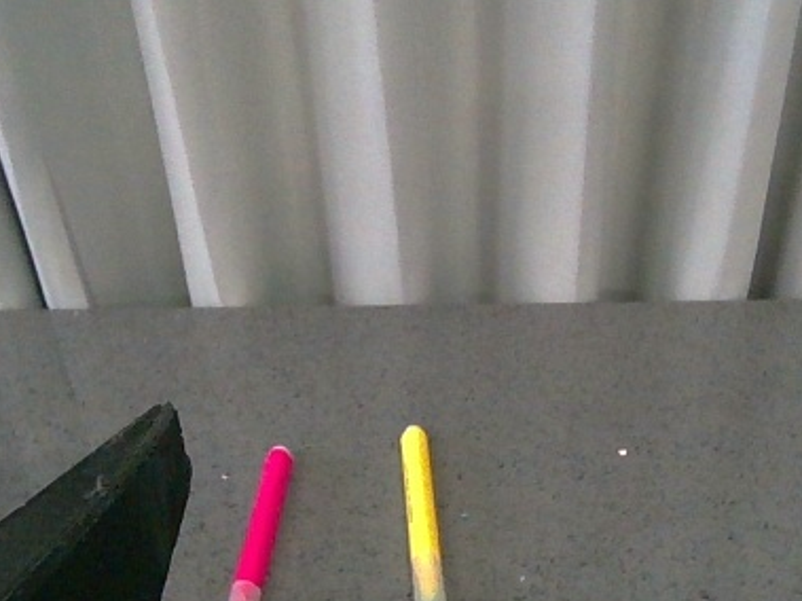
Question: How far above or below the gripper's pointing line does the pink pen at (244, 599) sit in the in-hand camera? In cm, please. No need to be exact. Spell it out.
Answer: Down: twenty-nine centimetres.

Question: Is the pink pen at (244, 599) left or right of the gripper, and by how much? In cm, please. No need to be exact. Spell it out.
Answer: Left: eleven centimetres.

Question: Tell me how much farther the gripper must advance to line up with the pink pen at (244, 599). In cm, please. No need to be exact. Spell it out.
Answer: Nineteen centimetres.

